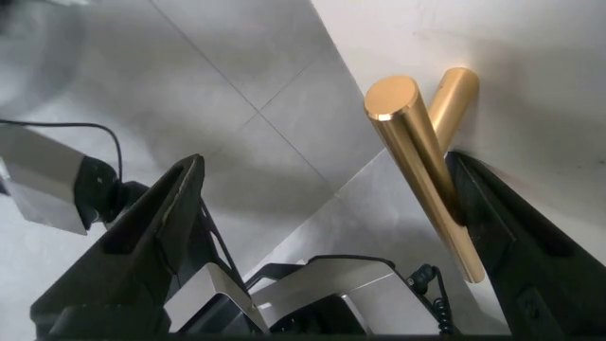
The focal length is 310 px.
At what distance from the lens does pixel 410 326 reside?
48.7cm

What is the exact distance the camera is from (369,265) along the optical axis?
56.1cm

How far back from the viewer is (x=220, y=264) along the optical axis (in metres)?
0.412

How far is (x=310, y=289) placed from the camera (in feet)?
1.920

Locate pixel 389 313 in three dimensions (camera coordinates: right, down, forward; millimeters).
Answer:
(144, 236, 506)

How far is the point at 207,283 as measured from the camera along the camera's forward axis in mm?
375

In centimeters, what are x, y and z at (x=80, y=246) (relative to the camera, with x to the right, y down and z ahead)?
(-50.2, 17.5, 69.5)

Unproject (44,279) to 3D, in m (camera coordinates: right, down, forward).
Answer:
(-0.599, 0.257, 0.713)

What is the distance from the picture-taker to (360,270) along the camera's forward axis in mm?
565

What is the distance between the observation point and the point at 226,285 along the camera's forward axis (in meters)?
0.387

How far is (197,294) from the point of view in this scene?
0.374m

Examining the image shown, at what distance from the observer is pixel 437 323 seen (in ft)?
1.563
